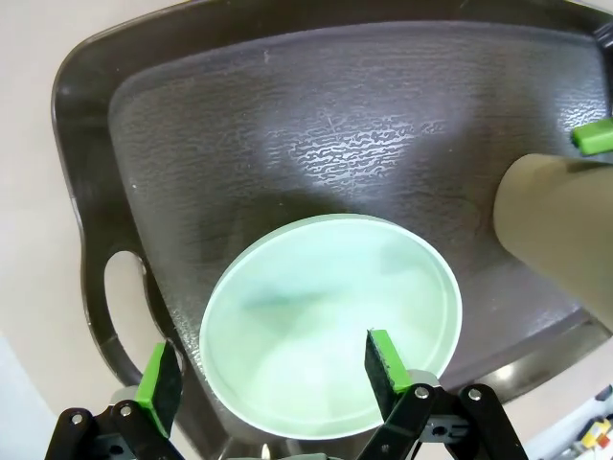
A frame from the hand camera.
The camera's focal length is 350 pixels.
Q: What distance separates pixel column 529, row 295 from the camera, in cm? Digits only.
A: 21.1
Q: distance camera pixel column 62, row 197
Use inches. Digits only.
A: 6.3
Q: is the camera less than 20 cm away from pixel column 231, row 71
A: yes
